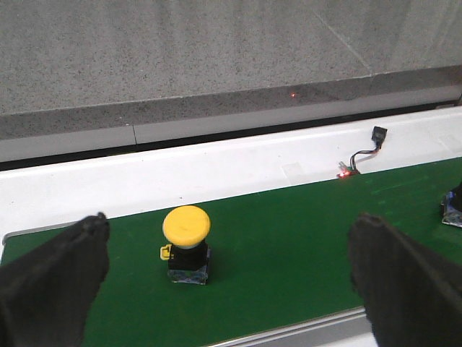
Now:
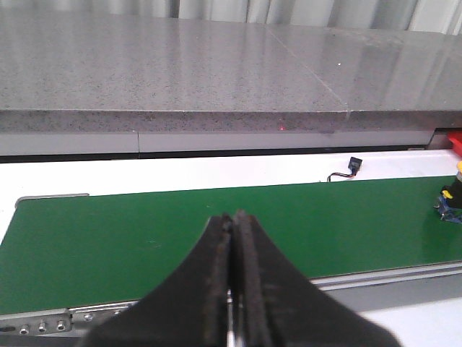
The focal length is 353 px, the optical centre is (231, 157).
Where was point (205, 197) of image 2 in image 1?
[218, 212]
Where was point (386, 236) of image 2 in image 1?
[429, 245]
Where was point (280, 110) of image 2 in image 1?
[293, 83]
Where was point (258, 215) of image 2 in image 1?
[281, 230]
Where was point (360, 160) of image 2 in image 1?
[385, 130]
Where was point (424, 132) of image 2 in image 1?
[454, 87]
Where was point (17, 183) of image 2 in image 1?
[7, 199]
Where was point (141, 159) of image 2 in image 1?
[141, 151]
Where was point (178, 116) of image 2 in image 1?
[176, 102]
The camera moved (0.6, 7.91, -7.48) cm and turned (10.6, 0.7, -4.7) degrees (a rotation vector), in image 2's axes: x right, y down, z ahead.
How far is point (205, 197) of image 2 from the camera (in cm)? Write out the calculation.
In image 1: (218, 212)
Lens distortion: small
Corrected for the turn = (218, 212) rotated by (-10.6, -0.7, 4.7) degrees = (205, 280)
Parallax in y = 280 - 197 = 83 px
Pixels from centre = 280 - 157 = 123 px
Depth = (focal length * move down - pixels from centre * move ahead) / parallax = (353 * 7.91 - 123 * (-7.48)) / 83 = (2792.23 - (-920.04)) / 83 = 3712.27 / 83 = 44.7 cm
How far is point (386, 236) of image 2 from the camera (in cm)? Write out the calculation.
In image 1: (429, 245)
Lens distortion: small
Corrected for the turn = (429, 245) rotated by (-10.6, -0.7, 4.7) degrees = (426, 335)
Parallax in y = 335 - 236 = 99 px
Pixels from centre = 335 - 157 = 178 px
Depth = (focal length * move down - pixels from centre * move ahead) / parallax = (353 * 7.91 - 178 * (-7.48)) / 99 = (2792.23 - (-1331.44)) / 99 = 4123.67 / 99 = 41.7 cm
